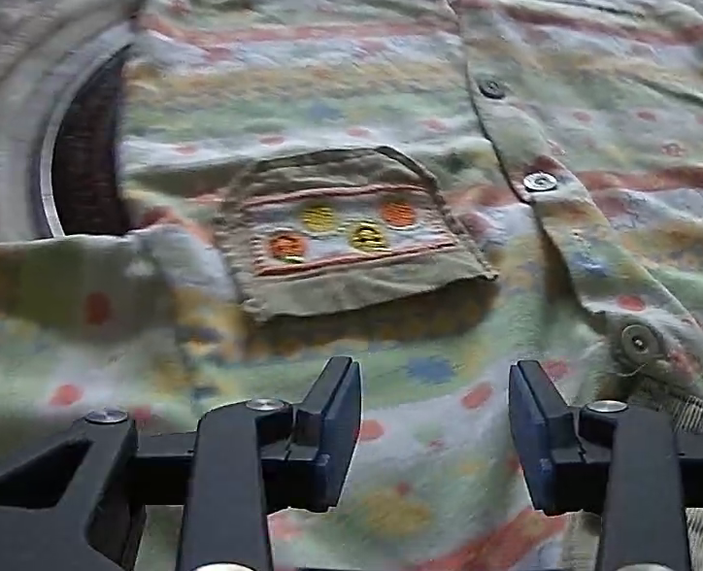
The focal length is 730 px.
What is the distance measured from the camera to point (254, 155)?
261 mm

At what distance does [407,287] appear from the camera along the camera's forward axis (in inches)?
9.02

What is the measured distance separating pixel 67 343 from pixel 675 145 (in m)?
0.268

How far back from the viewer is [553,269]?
23.9 cm

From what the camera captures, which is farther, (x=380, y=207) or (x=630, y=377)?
(x=380, y=207)

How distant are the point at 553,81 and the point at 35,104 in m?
0.241

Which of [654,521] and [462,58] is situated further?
[462,58]

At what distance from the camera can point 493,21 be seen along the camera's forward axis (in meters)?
0.349

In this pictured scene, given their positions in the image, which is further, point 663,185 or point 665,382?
point 663,185

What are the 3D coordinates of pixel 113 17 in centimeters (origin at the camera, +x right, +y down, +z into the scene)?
(-11.8, -12.5, 31.7)

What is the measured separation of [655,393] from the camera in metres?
0.199

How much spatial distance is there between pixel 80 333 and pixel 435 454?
0.105 m

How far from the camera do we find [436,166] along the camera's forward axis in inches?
10.73

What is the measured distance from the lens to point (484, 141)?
0.291 m

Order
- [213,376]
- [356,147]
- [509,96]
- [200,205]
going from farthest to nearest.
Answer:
1. [509,96]
2. [356,147]
3. [200,205]
4. [213,376]

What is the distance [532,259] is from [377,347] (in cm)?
6.6

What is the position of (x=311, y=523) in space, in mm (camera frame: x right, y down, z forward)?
(-11, 58, 169)

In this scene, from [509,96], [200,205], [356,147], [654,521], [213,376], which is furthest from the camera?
[509,96]

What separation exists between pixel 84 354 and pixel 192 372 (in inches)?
1.27

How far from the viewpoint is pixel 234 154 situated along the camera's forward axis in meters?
0.263

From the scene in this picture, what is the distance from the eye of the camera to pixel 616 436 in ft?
0.326

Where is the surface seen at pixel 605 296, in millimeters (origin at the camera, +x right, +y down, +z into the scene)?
(81, 5, 221)

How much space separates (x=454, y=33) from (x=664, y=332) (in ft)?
0.673
